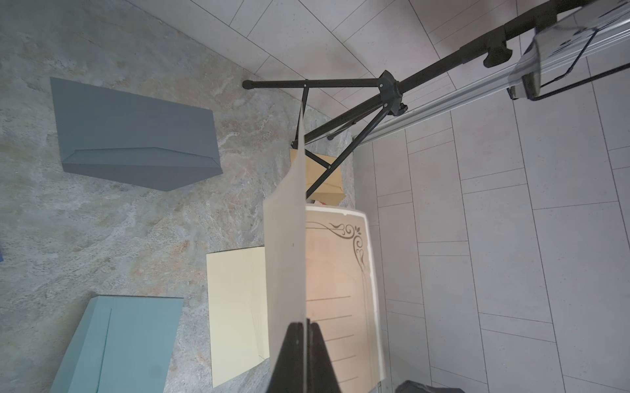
Tell me if the spot at (108, 247) is nearer to the camera than 20 cm.
No.
Report the depth value at the spot at (447, 79). Answer in a sentence.
Measured from the camera, the spot at (447, 79) is 57.7 cm away.
How far does the spot at (413, 199) lie from the point of view of this shot? Answer in a sentence.
Seen from the camera, the spot at (413, 199) lies at a depth of 70.3 cm.
Range to the spot at (361, 158)? Answer in a sentence.
Seen from the camera, the spot at (361, 158) lies at a depth of 84.6 cm.
closer to camera: the spot at (334, 45) or the spot at (83, 291)? Answer in a sentence.
Measured from the camera, the closer of the spot at (334, 45) and the spot at (83, 291) is the spot at (83, 291).
Along the viewing direction, how far away is the spot at (261, 209)? Answer in a sentence.
The spot at (261, 209) appears at a camera distance of 49.5 cm.
In the actual world, the spot at (334, 45) is how far from the spot at (447, 79)? Answer in a sentence.
The distance separating the spot at (334, 45) and the spot at (447, 79) is roughly 32.6 cm.
How far does the spot at (413, 199) sit from the spot at (361, 158)? Answer in a sentence.
The spot at (361, 158) and the spot at (413, 199) are 24.8 cm apart.
